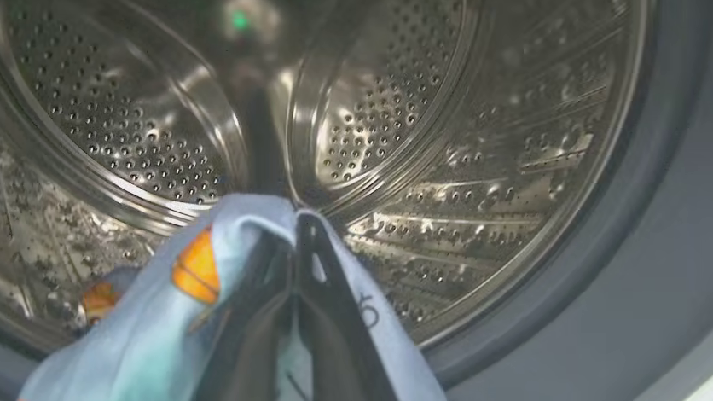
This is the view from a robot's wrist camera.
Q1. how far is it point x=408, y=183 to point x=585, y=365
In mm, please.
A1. About 293 mm.

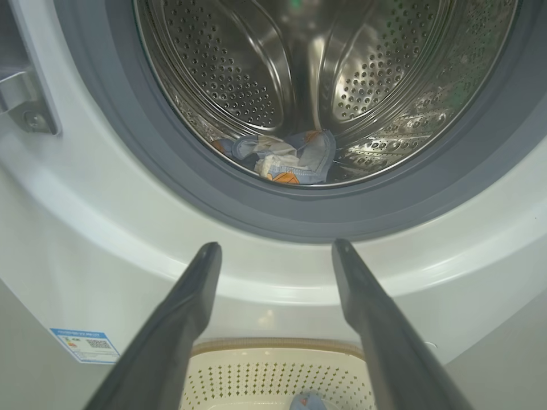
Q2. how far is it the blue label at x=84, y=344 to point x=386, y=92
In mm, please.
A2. About 611 mm.

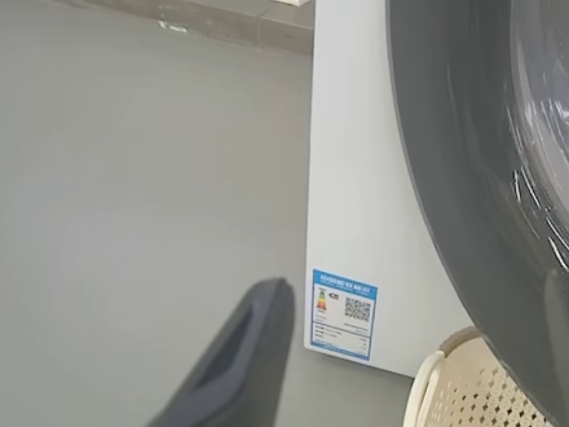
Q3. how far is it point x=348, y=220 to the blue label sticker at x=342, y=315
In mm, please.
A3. About 121 mm.

